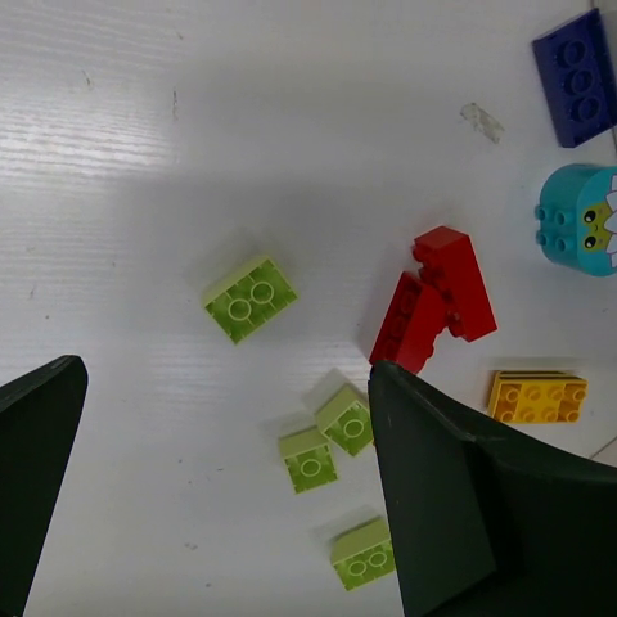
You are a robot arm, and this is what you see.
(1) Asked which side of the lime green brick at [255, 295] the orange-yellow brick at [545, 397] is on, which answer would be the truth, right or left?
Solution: right
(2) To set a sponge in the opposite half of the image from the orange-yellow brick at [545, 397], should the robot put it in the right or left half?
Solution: left
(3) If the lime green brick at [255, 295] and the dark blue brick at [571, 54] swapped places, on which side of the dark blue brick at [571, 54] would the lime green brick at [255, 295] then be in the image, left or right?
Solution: right
